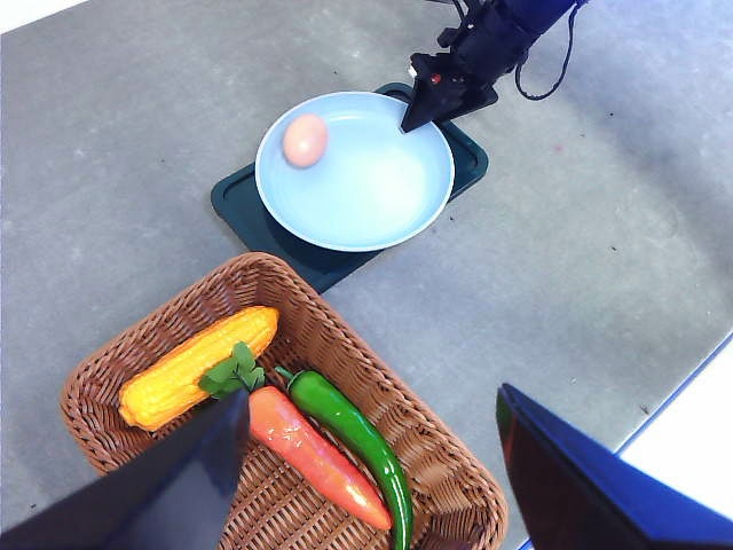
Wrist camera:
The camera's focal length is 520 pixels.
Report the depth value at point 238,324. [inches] The camera is 16.6 in from point 238,324.
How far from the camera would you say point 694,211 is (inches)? That's 22.4 in.
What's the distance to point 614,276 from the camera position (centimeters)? Looks like 52.4 cm.
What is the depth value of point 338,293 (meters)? It's about 0.499 m away.
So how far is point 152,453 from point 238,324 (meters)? Close to 0.338 m.
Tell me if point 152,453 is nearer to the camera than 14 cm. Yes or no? Yes.
